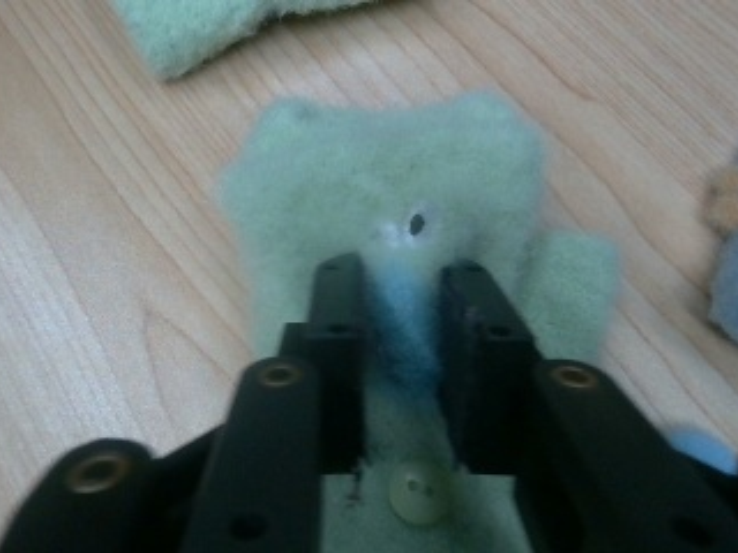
Q: Depth reading at pixel <704, 224>? Measure in centimetres. A rough figure will do. Say it as you would aloud.
A: Thirteen centimetres.
Q: In terms of distance from the camera, does pixel <374, 277> exceed pixel <395, 51>?
A: No.
Q: depth check: pixel <506, 28> beyond pixel <420, 429>?
A: Yes.
